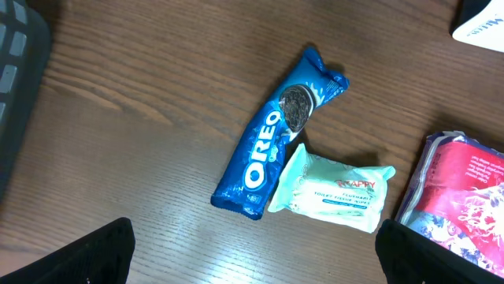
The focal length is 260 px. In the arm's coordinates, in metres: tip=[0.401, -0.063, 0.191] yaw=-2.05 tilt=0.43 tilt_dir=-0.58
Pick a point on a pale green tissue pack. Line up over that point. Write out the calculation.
Pale green tissue pack: at (333, 192)
Where the gripper would land: (245, 169)
Offset right in the picture ≈ 0.090 m
Offset up in the picture ≈ -0.021 m
Picture right, in the arm's axes = (cos(yaw), sin(yaw)) = (cos(-2.05), sin(-2.05)) = (-0.461, -0.887)
Picture up, in the arm's axes = (-sin(yaw), cos(yaw)) = (0.887, -0.461)
Move = offset right × picture right + offset up × picture up = 0.090 × (-0.461, -0.887) + (-0.021) × (0.887, -0.461) = (-0.060, -0.070) m
New position = tip + move = (0.401, -0.063) + (-0.060, -0.070) = (0.341, -0.133) m
Length of the move = √((-0.060)² + (-0.070)²) = 0.092 m
Lined up before moving (within 0.02 m)? 0.092 ≥ 0.02, so no
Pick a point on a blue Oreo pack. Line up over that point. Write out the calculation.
Blue Oreo pack: at (313, 84)
Where the gripper would land: (245, 169)
Offset right in the picture ≈ 0.068 m
Offset up in the picture ≈ 0.090 m
Picture right, in the arm's axes = (cos(yaw), sin(yaw)) = (cos(-2.05), sin(-2.05)) = (-0.461, -0.887)
Picture up, in the arm's axes = (-sin(yaw), cos(yaw)) = (0.887, -0.461)
Move = offset right × picture right + offset up × picture up = 0.068 × (-0.461, -0.887) + 0.090 × (0.887, -0.461) = (0.048, -0.102) m
New position = tip + move = (0.401, -0.063) + (0.048, -0.102) = (0.449, -0.165) m
Length of the move = √(0.048² + (-0.102)²) = 0.113 m
Lined up before moving (within 0.02 m)? 0.113 ≥ 0.02, so no
